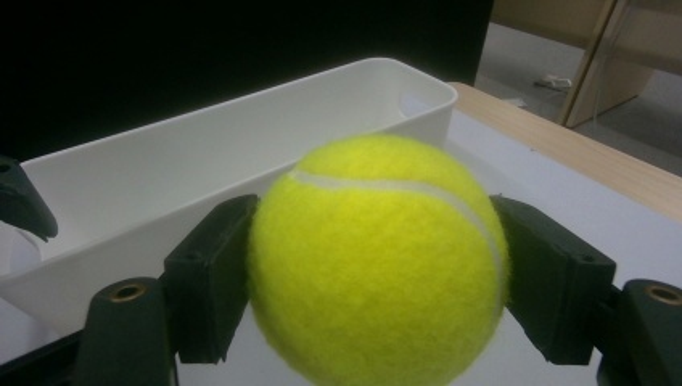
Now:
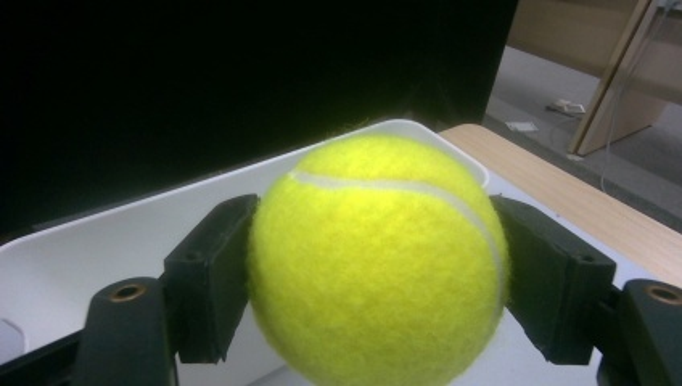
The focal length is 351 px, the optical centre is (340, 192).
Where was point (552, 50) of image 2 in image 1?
[537, 24]
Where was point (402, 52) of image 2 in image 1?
[389, 31]
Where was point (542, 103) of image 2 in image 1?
[531, 80]
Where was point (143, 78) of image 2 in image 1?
[133, 64]
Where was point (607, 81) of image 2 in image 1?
[591, 52]
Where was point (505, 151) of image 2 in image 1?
[488, 102]
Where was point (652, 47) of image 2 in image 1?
[633, 15]
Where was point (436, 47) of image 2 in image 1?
[422, 25]
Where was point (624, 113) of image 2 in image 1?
[610, 83]
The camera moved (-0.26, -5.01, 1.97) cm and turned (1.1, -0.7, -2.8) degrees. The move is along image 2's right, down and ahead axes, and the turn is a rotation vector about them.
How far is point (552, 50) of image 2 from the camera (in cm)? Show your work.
Same point in image 1: (537, 24)
Lens distortion: small
Corrected for the turn = (537, 24) rotated by (-1.1, 0.7, 2.8) degrees = (549, 41)
Disparity in y = 41 - 50 = -9 px, too small to triangulate
Depth ≈ 154.2 cm
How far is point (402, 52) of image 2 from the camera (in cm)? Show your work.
Same point in image 1: (389, 31)
Lens distortion: small
Corrected for the turn = (389, 31) rotated by (-1.1, 0.7, 2.8) degrees = (401, 41)
Disparity in y = 41 - 52 = -11 px
Pixels from centre = 41 - 192 = -151 px
Depth = (focal length · move down - pixels from centre · move ahead) / disparity = (351 · (-5.01) - (-151) · 1.97) / (-11) = (-1758.51 - (-297.47)) / (-11) = -1461.04 / (-11) = 132.8 cm
